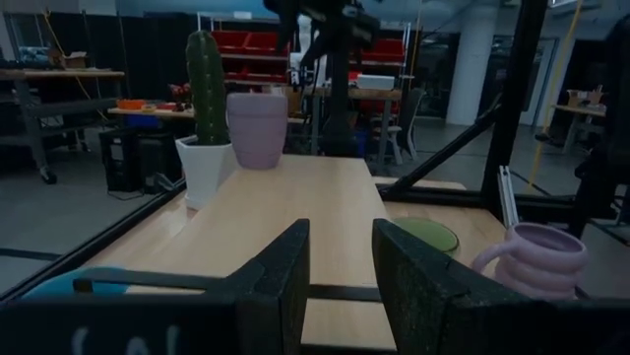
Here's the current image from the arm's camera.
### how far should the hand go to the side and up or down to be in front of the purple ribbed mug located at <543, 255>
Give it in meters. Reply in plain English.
0.253 m to the right and 0.152 m down in the end effector's frame.

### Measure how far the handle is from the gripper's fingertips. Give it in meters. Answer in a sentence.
It's 0.362 m.

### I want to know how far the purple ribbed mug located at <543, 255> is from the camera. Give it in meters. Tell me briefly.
Approximately 0.368 m.

